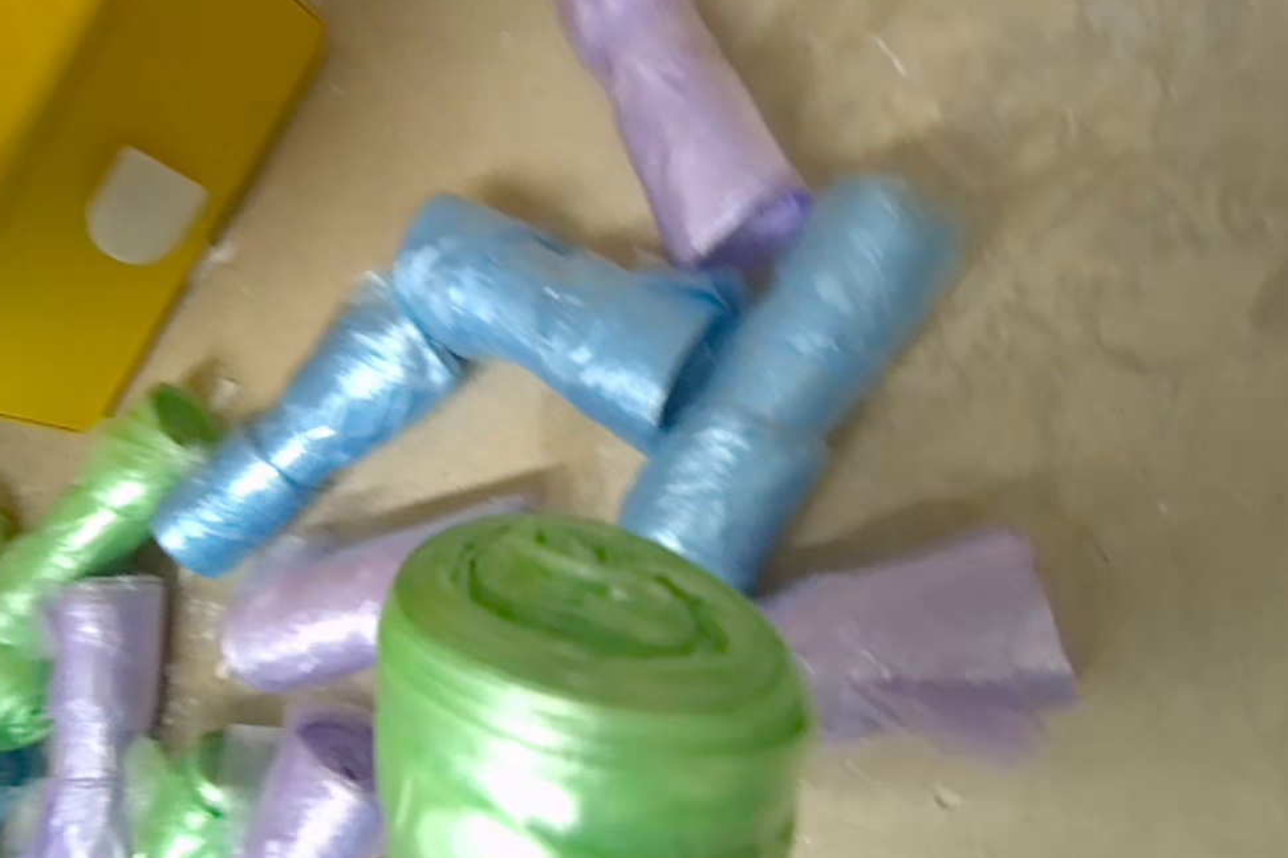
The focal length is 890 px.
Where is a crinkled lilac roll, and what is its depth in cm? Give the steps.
Location: (722, 183)
Opposite edges: (615, 118), (724, 58)
Apparent size = sqrt((724 - 615)^2 + (118 - 58)^2) = 124 px
Physical size ≈ 3.2 cm
Depth = focal length * physical size / apparent size = 890 * 3.2 / 124 = 23.0 cm
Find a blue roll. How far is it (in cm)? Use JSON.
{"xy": [519, 300], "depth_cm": 24.7}
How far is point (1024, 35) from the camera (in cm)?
22.8
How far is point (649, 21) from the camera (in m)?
0.24
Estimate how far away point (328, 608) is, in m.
0.26
